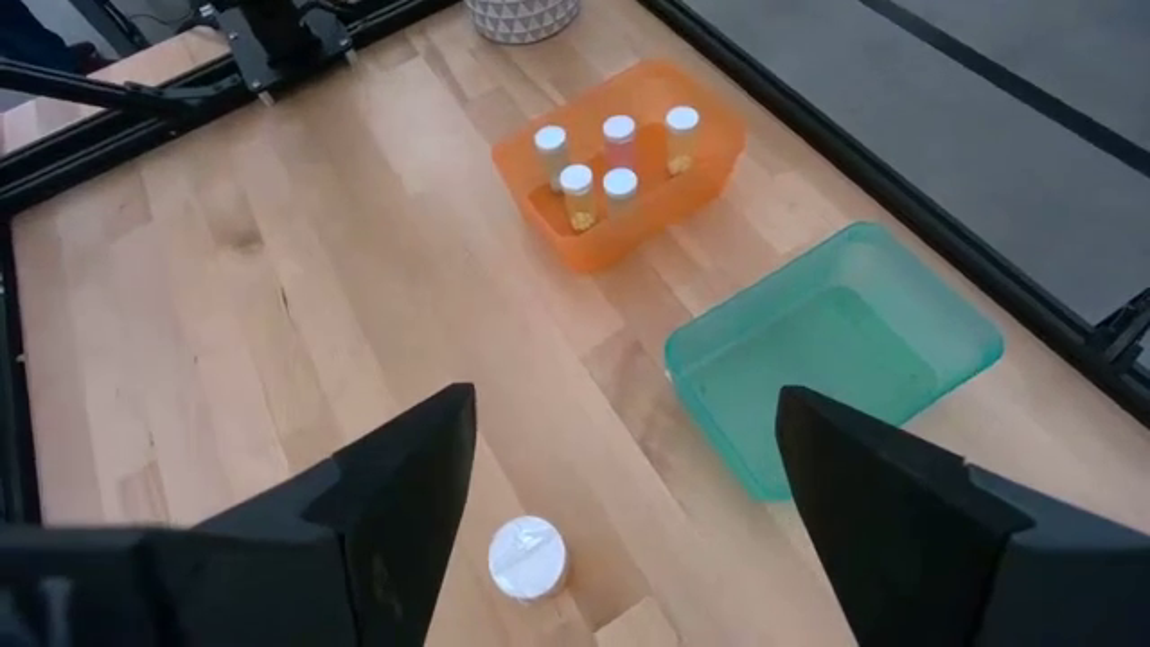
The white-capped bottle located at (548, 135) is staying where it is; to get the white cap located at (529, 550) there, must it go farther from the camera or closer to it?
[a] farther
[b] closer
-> a
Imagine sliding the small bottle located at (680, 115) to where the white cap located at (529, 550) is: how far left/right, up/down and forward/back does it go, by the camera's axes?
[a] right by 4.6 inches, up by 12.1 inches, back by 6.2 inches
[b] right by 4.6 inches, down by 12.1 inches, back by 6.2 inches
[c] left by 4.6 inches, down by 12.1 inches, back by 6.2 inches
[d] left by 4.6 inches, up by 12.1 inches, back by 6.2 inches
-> c
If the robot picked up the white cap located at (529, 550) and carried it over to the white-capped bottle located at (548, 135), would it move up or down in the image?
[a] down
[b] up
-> b
